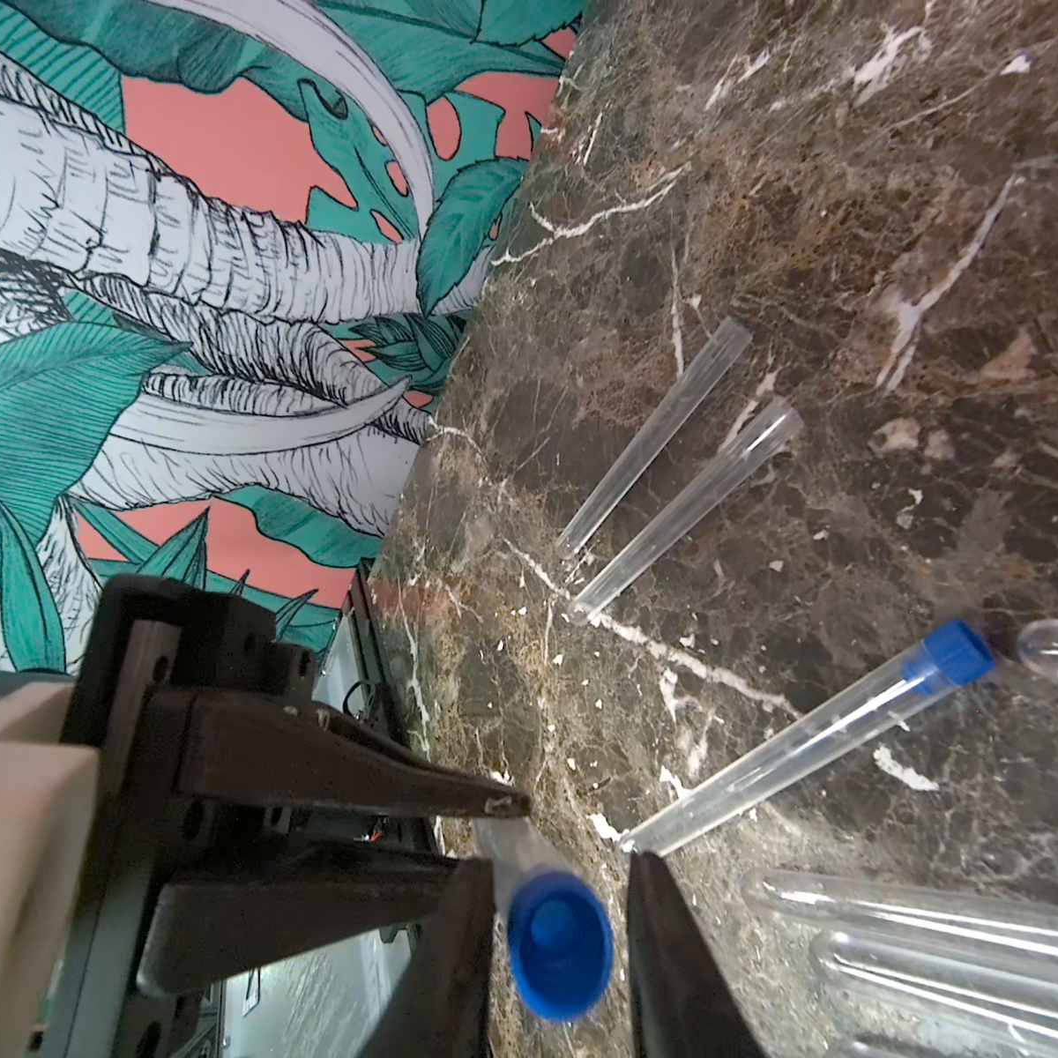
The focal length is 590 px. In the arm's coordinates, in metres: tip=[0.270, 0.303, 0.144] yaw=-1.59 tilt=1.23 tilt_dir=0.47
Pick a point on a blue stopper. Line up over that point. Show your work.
Blue stopper: pixel (555, 920)
Going straight down, the gripper lands at: (554, 882)
Gap right in the image ≈ -0.006 m
Gap up in the image ≈ -0.005 m
Image right, in the arm's axes = (cos(yaw), sin(yaw)) = (cos(-1.59), sin(-1.59)) = (-0.019, -1.000)
Image up, in the arm's axes = (-sin(yaw), cos(yaw)) = (1.000, -0.019)
Move = gap right × image right + gap up × image up = -0.006 × (-0.019, -1.000) + (-0.005) × (1.000, -0.019) = (-0.005, 0.006) m
Goal = tip + move = (0.270, 0.303) + (-0.005, 0.006) = (0.265, 0.309) m
Length of the move = √((-0.005)² + 0.006²) = 0.008 m
Lined up before the move (within 0.02 m)? 0.008 < 0.02, so yes
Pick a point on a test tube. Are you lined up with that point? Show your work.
Test tube: pixel (949, 659)
Going straight down, the gripper lands at: (554, 882)
Gap right in the image ≈ 0.026 m
Gap up in the image ≈ 0.054 m
Image right, in the arm's axes = (cos(yaw), sin(yaw)) = (cos(-1.59), sin(-1.59)) = (-0.019, -1.000)
Image up, in the arm's axes = (-sin(yaw), cos(yaw)) = (1.000, -0.019)
Move = gap right × image right + gap up × image up = 0.026 × (-0.019, -1.000) + 0.054 × (1.000, -0.019) = (0.054, -0.027) m
Goal = tip + move = (0.270, 0.303) + (0.054, -0.027) = (0.324, 0.276) m
Length of the move = √(0.054² + (-0.027)²) = 0.060 m
Lined up (within 0.02 m)? 0.060 ≥ 0.02, so no
